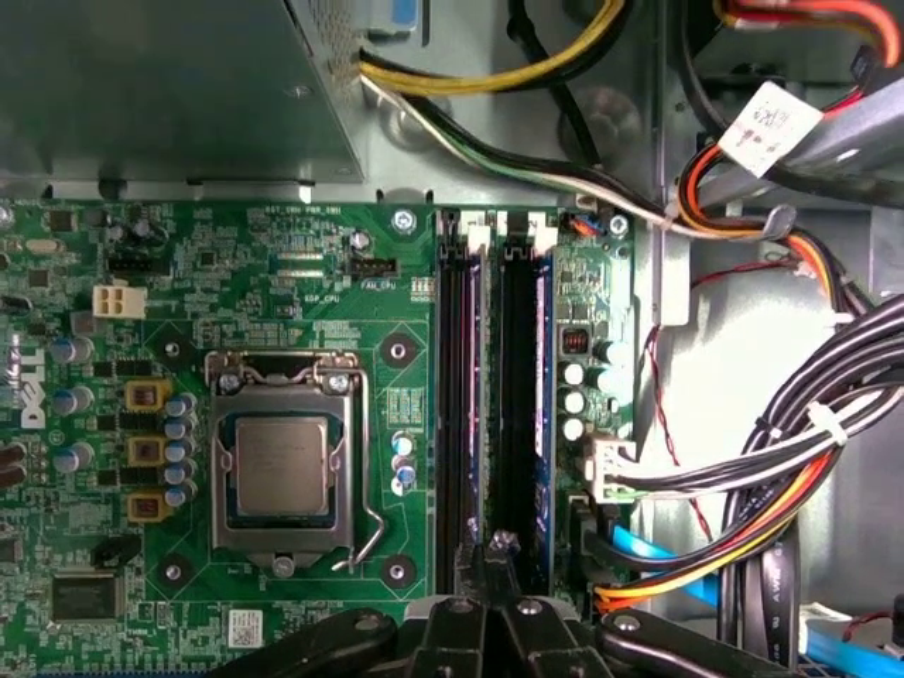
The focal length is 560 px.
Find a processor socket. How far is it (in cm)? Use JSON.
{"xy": [280, 468], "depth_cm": 18.2}
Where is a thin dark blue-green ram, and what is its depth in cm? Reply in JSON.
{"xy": [540, 410], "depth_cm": 17.3}
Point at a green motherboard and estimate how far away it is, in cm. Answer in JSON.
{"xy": [284, 283], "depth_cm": 18.7}
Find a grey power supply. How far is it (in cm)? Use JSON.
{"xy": [171, 85], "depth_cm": 11.8}
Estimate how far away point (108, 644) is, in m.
0.187
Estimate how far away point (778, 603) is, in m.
0.139
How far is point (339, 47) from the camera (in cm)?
13.8
